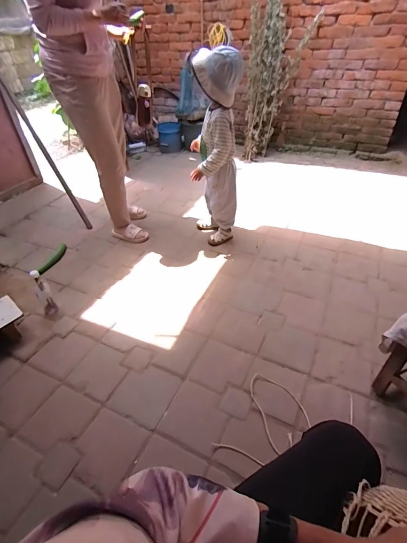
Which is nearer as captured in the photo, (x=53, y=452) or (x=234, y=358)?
(x=53, y=452)

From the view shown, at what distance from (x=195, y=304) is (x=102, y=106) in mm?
1095

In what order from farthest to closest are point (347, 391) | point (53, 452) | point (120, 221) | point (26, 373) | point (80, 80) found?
point (120, 221) → point (80, 80) → point (26, 373) → point (347, 391) → point (53, 452)

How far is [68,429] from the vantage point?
3.282ft

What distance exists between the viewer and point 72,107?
1443mm

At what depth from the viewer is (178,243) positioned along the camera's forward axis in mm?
1844

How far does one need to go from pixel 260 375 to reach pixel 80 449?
0.655 meters

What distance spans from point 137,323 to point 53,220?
1.220m

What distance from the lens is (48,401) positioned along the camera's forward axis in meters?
1.100

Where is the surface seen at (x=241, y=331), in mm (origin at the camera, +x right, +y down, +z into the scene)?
(165, 260, 1300)

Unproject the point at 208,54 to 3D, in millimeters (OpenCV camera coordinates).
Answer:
(21, -889, 1233)

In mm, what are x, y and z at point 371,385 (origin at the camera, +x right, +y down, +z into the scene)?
(615, 418, 1101)

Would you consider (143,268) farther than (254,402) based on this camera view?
Yes

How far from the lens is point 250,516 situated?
1.013ft

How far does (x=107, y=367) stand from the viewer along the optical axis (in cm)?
118.5

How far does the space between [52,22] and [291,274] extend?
5.004 feet

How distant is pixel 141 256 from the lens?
1.767 meters

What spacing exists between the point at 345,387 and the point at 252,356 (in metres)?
0.348

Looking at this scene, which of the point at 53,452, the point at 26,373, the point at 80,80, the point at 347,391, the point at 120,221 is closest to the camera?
the point at 53,452

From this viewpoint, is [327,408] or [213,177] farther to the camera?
[213,177]

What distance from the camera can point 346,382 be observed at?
1.098m

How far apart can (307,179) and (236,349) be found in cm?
192.4

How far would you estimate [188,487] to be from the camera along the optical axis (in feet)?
1.055
